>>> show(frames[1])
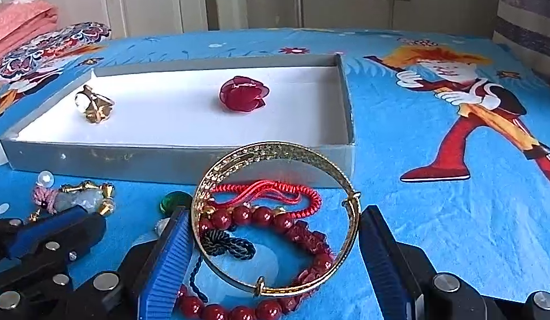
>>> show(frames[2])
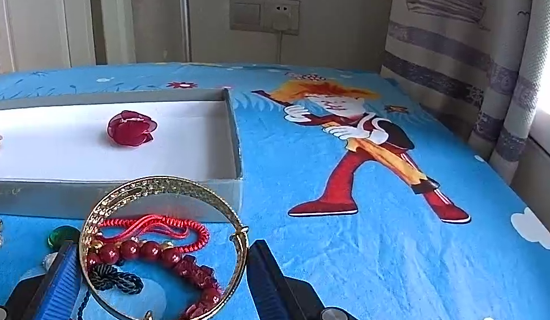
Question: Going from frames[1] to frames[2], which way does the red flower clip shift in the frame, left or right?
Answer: left

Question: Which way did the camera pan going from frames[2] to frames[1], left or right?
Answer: left

